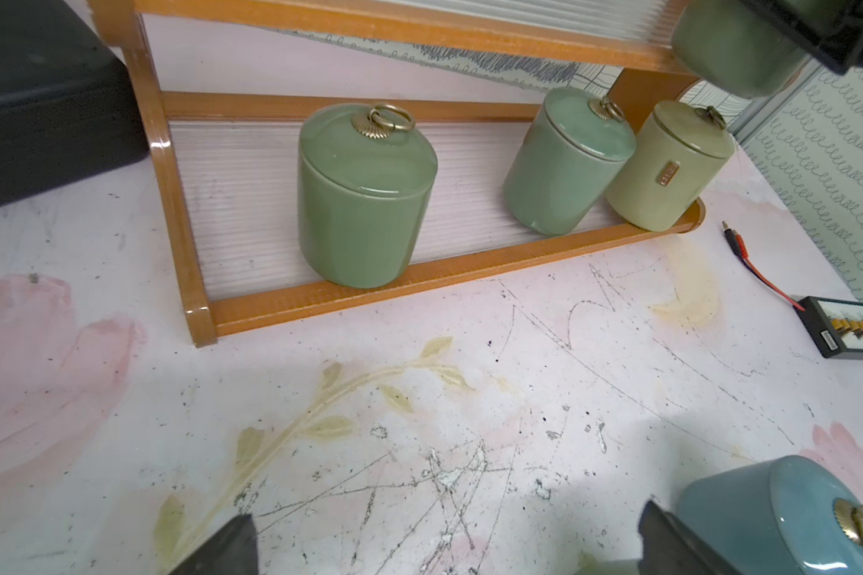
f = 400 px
- What translation, sideways and vertical only, points the jaws at the green canister at 367,158 in cm? No need to be exact.
- Roughly 4cm left and 6cm up.
- For alignment with the light blue canister at 777,515, would you move the gripper left or right?
- That's right.
- Along the tool's pointing axis, how far past the tip is the light blue canister at 777,515 in cm? No need to be exact.
- About 8cm.
- if the hand moves 8cm straight ahead, does it still fall short of the green canister at 367,158
- Yes.
